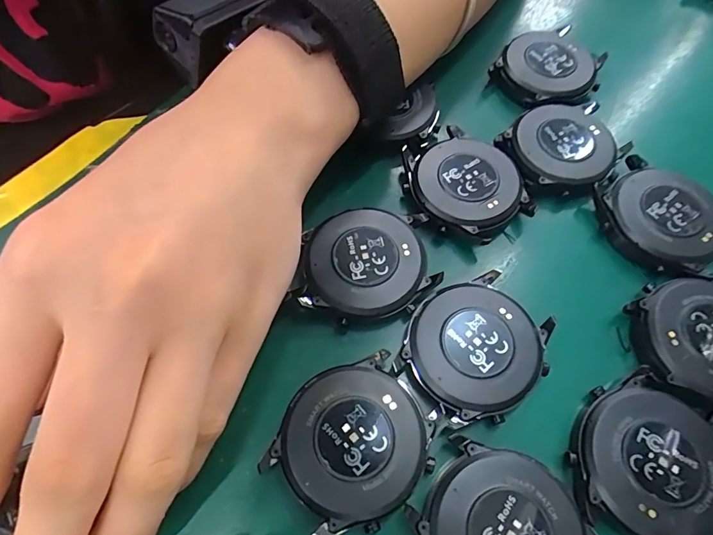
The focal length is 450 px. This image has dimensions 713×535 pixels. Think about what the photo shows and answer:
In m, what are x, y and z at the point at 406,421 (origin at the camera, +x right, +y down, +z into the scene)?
(0.016, 0.048, 0.140)

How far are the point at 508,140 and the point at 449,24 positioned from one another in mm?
58

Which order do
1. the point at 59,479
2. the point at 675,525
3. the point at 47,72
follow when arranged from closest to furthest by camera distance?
the point at 59,479, the point at 675,525, the point at 47,72

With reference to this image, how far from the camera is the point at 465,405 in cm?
14.3

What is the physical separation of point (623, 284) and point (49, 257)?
0.618 ft

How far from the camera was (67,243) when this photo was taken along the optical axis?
10.5 cm

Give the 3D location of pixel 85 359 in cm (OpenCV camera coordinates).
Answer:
(-6.0, 2.0, 10.0)

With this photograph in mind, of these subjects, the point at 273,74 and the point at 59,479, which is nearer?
the point at 59,479

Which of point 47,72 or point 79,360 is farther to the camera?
point 47,72

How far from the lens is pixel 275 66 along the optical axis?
0.502 feet

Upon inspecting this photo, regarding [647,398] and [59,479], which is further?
[647,398]

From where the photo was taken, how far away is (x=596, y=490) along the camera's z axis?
133 mm

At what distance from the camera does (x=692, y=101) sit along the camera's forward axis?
260 mm

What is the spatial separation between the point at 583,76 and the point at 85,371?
9.19 inches

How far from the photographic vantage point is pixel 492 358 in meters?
0.149

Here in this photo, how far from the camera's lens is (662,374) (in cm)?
15.0

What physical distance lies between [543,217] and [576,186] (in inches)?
0.70

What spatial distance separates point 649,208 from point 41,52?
0.931 ft

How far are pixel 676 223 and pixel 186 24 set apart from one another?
205mm

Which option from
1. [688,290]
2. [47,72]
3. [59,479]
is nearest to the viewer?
[59,479]

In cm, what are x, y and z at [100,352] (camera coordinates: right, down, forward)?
(-5.7, 1.9, 10.1)

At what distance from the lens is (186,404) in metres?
0.112

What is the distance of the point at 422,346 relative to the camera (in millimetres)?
152
